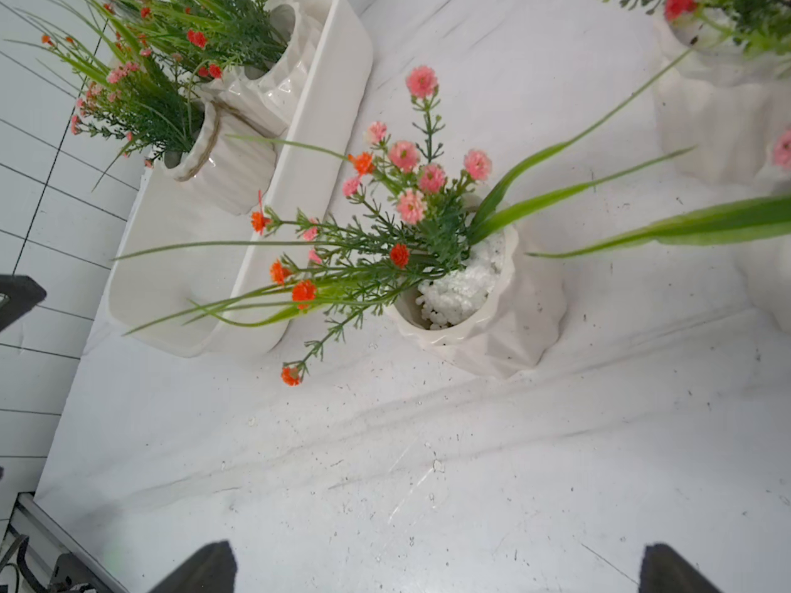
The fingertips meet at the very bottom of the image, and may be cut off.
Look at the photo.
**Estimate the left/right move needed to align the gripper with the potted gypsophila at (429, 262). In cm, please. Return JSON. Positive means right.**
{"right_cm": -0.4}

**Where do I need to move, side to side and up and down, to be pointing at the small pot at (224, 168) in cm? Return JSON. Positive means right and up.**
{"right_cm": -21.8, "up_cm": 3.1}

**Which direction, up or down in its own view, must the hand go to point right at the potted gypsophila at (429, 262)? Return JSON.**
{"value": "up"}

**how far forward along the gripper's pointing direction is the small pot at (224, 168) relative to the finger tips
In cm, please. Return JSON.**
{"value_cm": 38.5}

